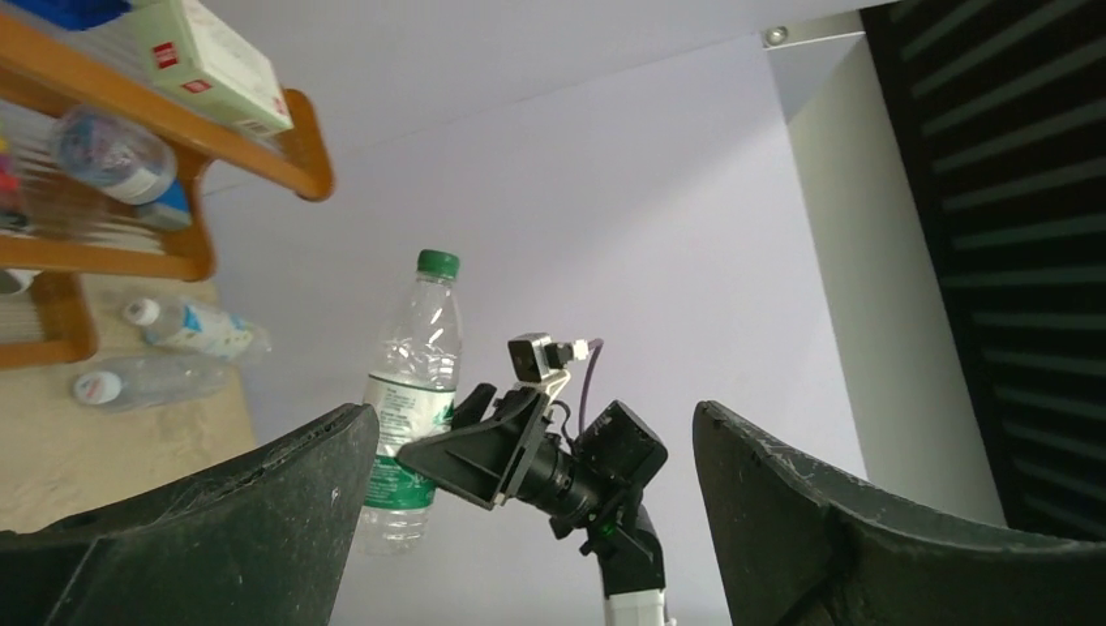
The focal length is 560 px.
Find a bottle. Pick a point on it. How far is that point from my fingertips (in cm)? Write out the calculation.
Where the fingertips would meet: pixel (532, 409), depth ≈ 14.8 cm
Bottle: pixel (416, 355), depth ≈ 41.6 cm
Ahead = object depth - fingertip depth = 41.6 - 14.8 = 26.8 cm
Right of the fingertips ≈ -9.9 cm
Down from the fingertips ≈ 0.3 cm
Straight-line distance = √(ahead² + right² + down²) = √(26.8² + (-9.9)² + 0.3²) = 28.6 cm
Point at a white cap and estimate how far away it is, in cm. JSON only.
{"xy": [98, 387], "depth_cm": 54.4}
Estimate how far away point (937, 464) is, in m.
2.06
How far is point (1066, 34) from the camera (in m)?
1.42
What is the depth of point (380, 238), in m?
0.87
